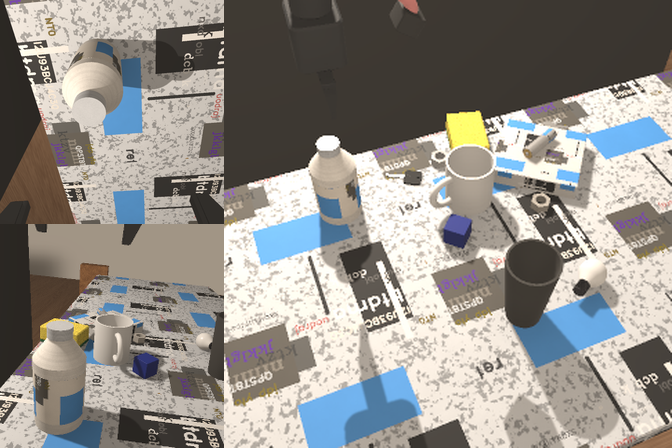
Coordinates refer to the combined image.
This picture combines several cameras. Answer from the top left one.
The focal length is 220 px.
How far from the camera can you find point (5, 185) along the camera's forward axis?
2.797 ft

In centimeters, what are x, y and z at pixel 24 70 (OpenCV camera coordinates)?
(-44.1, -21.1, 109.6)

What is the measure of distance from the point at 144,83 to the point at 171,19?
9.1 centimetres

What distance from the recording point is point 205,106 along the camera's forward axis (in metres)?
0.337

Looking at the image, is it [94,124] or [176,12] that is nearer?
[94,124]

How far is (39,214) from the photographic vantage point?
1866 millimetres

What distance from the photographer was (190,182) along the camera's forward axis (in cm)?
43.0

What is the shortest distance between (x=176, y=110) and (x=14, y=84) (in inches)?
33.47

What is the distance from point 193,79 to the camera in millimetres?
313

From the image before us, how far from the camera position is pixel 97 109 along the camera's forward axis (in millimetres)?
188

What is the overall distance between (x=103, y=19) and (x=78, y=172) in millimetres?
279

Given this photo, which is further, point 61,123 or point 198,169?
point 198,169

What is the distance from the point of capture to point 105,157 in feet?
1.297

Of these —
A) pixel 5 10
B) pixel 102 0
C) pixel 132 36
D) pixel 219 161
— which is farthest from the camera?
pixel 5 10

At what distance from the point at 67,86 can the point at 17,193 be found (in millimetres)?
1784

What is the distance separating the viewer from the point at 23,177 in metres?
1.615

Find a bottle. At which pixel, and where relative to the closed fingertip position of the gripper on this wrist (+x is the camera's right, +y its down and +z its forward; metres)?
[93, 82], offset (-0.016, -0.070, 0.092)

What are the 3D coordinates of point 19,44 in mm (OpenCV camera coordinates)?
(-123, -89, 289)
